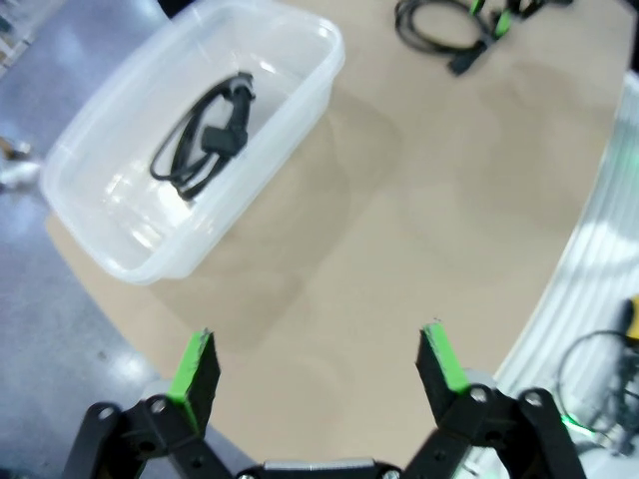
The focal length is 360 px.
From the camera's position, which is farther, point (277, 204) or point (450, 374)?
point (277, 204)

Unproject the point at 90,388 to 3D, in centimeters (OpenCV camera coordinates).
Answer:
(-95.5, 59.9, 121.9)

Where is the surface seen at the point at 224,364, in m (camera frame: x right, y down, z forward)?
(-0.103, 0.130, 0.372)

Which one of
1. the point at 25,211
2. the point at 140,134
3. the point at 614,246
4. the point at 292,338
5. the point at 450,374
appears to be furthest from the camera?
the point at 25,211

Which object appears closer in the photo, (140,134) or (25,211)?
(140,134)

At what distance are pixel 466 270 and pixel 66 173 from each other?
0.469 meters

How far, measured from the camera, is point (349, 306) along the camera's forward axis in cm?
38.1

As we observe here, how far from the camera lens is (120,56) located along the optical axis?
164.2cm

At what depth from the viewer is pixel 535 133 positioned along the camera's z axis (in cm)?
42.1

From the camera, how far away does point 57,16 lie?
1.848 m

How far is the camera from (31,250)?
4.558 ft

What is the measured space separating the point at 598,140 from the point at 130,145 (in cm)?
66.5

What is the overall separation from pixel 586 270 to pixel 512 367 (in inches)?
8.79

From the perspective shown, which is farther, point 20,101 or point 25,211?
point 20,101

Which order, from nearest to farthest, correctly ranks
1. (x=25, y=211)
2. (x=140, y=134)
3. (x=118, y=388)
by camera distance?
(x=140, y=134), (x=118, y=388), (x=25, y=211)

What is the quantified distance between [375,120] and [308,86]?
0.138m

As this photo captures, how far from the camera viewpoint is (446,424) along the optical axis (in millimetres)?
83

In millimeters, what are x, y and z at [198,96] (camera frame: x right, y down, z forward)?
(-164, -203, 445)

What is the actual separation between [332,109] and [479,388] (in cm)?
40.8

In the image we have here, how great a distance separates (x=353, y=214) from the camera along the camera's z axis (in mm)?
405

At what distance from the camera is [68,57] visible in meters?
1.704

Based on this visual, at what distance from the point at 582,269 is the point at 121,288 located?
71.2 centimetres

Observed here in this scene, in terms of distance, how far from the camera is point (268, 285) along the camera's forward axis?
0.391 m
